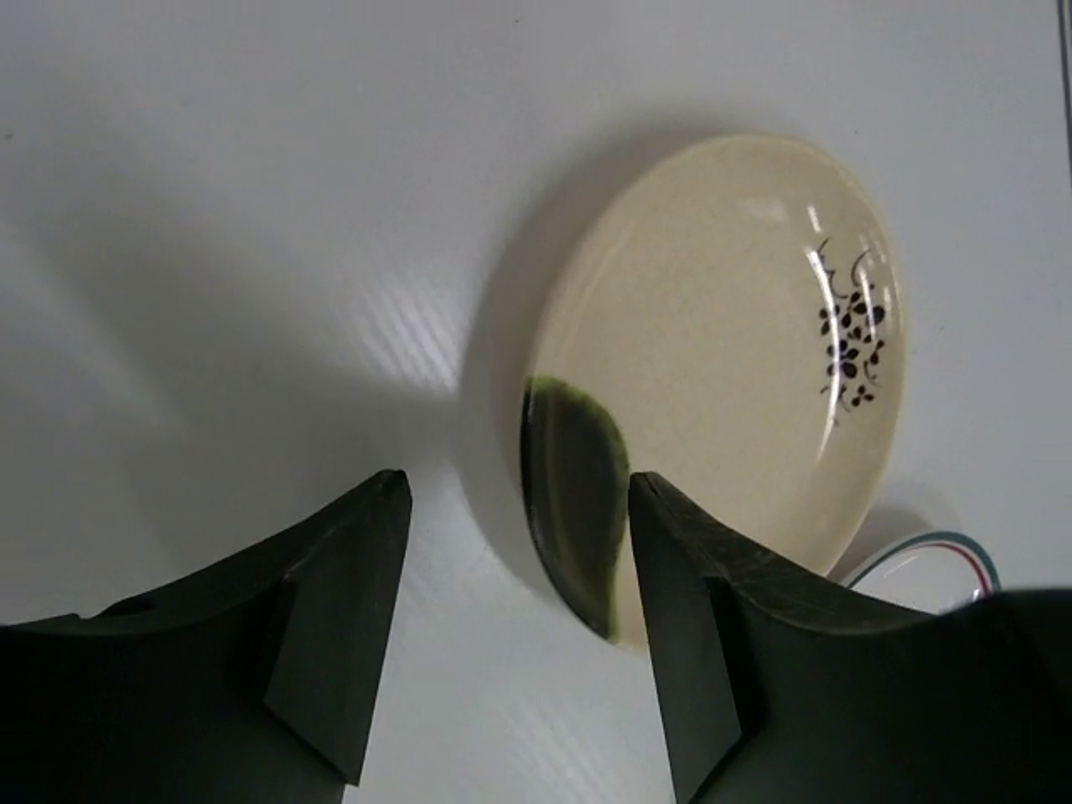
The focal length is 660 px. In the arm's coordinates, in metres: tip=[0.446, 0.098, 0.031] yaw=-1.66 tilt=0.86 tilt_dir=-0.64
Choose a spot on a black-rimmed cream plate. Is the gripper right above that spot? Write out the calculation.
Black-rimmed cream plate: at (721, 350)
Where the gripper would land: (482, 466)
Error right in the image ≈ 0.076 m
Error up in the image ≈ 0.025 m
Image right, in the arm's axes = (cos(yaw), sin(yaw)) = (cos(-1.66), sin(-1.66)) = (-0.089, -0.996)
Image up, in the arm's axes = (-sin(yaw), cos(yaw)) = (0.996, -0.089)
Move = error right × image right + error up × image up = 0.076 × (-0.089, -0.996) + 0.025 × (0.996, -0.089) = (0.018, -0.078) m
New position = tip + move = (0.446, 0.098) + (0.018, -0.078) = (0.464, 0.020) m
Distance to move = √(0.018² + (-0.078)²) = 0.080 m
Lined up (within 0.02 m)? 0.080 ≥ 0.02, so no
